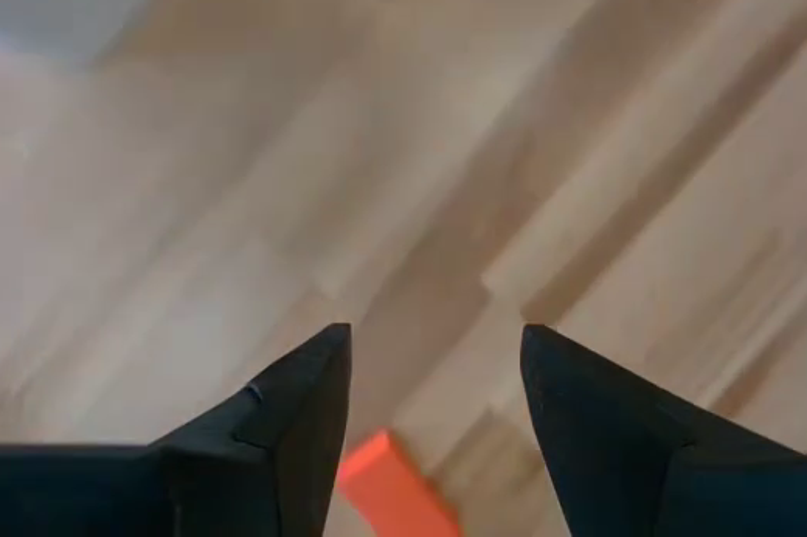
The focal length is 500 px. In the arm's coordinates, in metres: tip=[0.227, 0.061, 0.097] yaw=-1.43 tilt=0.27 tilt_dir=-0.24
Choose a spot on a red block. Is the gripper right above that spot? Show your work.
Red block: at (396, 483)
Where the gripper would land: (396, 281)
Error right in the picture ~ -0.002 m
Error up in the picture ~ -0.087 m
Picture right, in the arm's axes = (cos(yaw), sin(yaw)) = (cos(-1.43), sin(-1.43)) = (0.140, -0.990)
Picture up, in the arm's axes = (-sin(yaw), cos(yaw)) = (0.990, 0.140)
Move = error right * picture right + error up * picture up = -0.002 * (0.140, -0.990) + (-0.087) * (0.990, 0.140) = (-0.086, -0.010) m
New position = tip + move = (0.227, 0.061) + (-0.086, -0.010) = (0.141, 0.051) m
Length of the move = sqrt((-0.086)**2 + (-0.010)**2) = 0.087 m
Lined up (within 0.02 m)? 0.087 >= 0.02, so no
